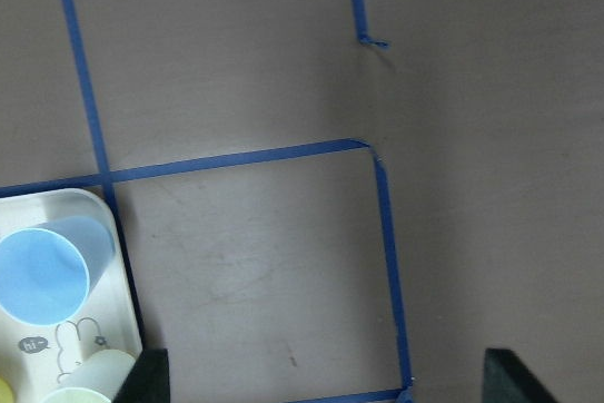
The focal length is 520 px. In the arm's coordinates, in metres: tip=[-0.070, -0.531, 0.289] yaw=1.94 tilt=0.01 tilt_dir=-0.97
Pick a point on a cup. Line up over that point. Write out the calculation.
Cup: pixel (45, 268)
Going straight down, the gripper lands at: (309, 199)
Error right in the image: about -0.229 m
Error up in the image: about -0.052 m
Image right, in the arm's axes = (cos(yaw), sin(yaw)) = (cos(1.94), sin(1.94)) = (-0.361, 0.933)
Image up, in the arm's axes = (-sin(yaw), cos(yaw)) = (-0.933, -0.361)
Move = error right * image right + error up * image up = -0.229 * (-0.361, 0.933) + (-0.052) * (-0.933, -0.361) = (0.131, -0.195) m
Target = tip + move = (-0.070, -0.531) + (0.131, -0.195) = (0.061, -0.726) m
Distance to move = sqrt(0.131^2 + (-0.195)^2) = 0.235 m
Already lined up (within 0.02 m)? 0.235 >= 0.02, so no
